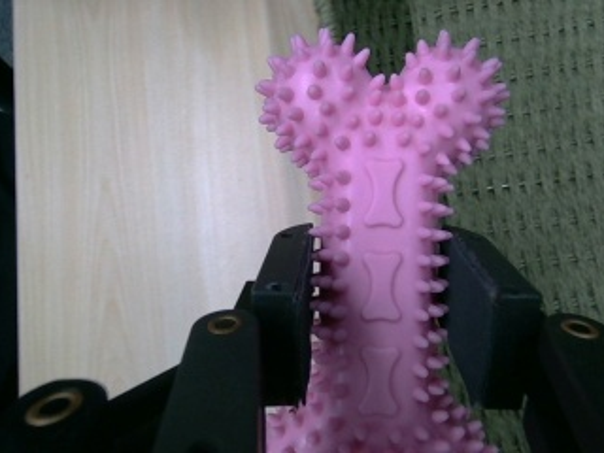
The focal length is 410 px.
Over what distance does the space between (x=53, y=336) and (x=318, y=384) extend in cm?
28.0

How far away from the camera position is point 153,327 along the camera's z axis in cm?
28.4

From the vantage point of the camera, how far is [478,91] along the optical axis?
78 millimetres

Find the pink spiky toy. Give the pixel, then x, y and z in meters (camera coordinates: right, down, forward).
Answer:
(380,234), at (0.015, 0.002, 0.078)

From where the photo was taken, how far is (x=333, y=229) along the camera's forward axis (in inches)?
3.16

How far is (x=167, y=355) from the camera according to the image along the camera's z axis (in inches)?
10.98

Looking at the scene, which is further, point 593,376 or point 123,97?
point 123,97

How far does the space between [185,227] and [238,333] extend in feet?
0.78

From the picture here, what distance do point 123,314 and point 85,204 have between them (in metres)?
0.09

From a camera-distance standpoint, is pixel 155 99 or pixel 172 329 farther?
pixel 155 99

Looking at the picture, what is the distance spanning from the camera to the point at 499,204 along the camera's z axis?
0.25m

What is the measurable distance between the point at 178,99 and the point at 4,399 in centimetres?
27.9

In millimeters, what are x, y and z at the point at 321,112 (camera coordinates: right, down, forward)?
(4, -22, 80)

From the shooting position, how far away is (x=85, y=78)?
1.075 ft

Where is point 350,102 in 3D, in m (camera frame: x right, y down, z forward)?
(0.010, -0.025, 0.081)

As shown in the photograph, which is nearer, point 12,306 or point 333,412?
point 333,412

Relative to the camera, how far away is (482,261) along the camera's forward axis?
7.5cm

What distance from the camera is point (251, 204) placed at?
0.29 meters
